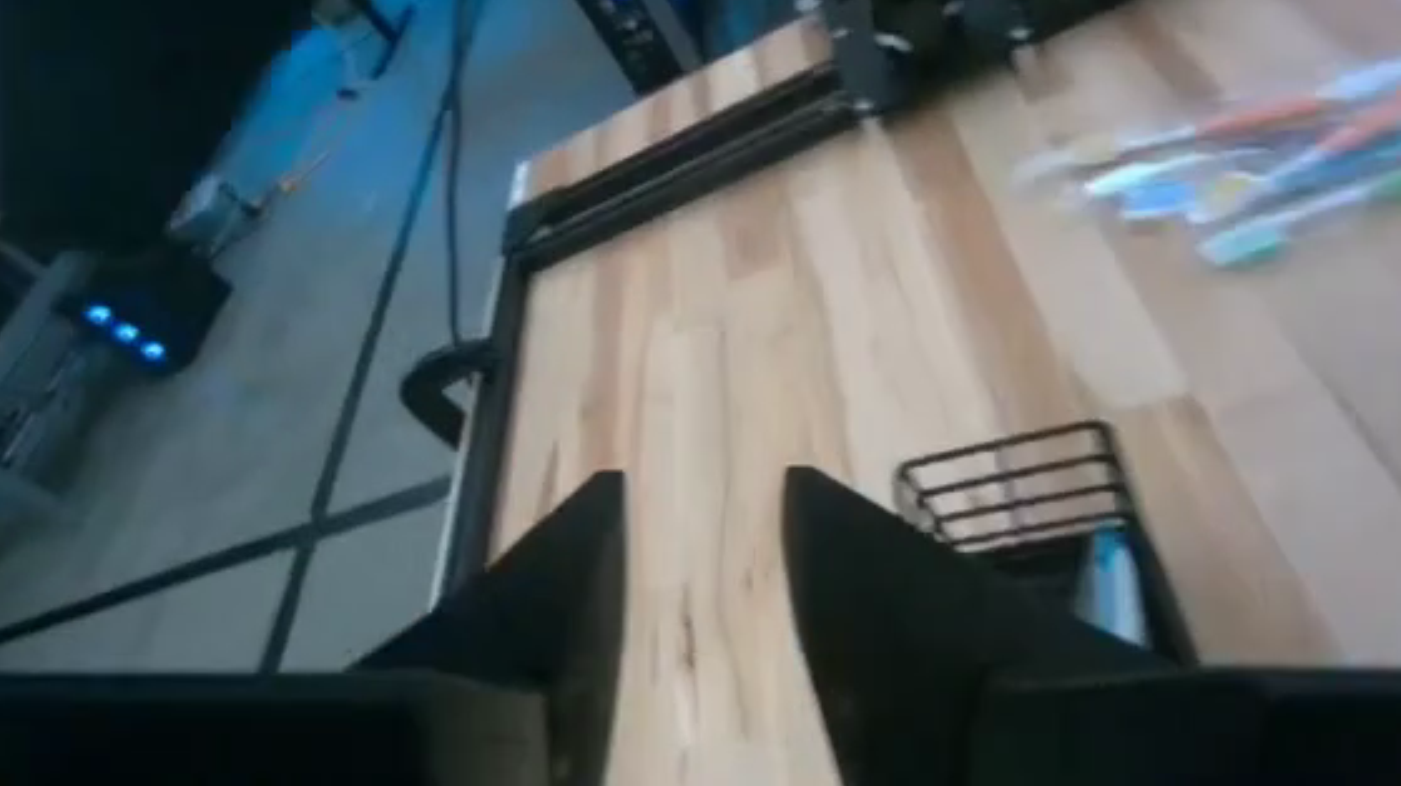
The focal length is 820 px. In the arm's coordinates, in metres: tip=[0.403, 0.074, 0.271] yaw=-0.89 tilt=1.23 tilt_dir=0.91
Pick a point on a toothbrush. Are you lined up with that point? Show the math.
Toothbrush: at (1249, 242)
Going straight down, the gripper lands: below the image
Gap right in the image ≈ 0.163 m
Gap up in the image ≈ 0.247 m
Image right, in the arm's axes = (cos(yaw), sin(yaw)) = (cos(-0.89), sin(-0.89)) = (0.629, -0.777)
Image up, in the arm's axes = (-sin(yaw), cos(yaw)) = (0.777, 0.629)
Move = gap right × image right + gap up × image up = 0.163 × (0.629, -0.777) + 0.247 × (0.777, 0.629) = (0.294, 0.029) m
New position = tip + move = (0.403, 0.074) + (0.294, 0.029) = (0.697, 0.103) m
Length of the move = √(0.294² + 0.029²) = 0.295 m
Lined up (within 0.02 m)? 0.295 ≥ 0.02, so no
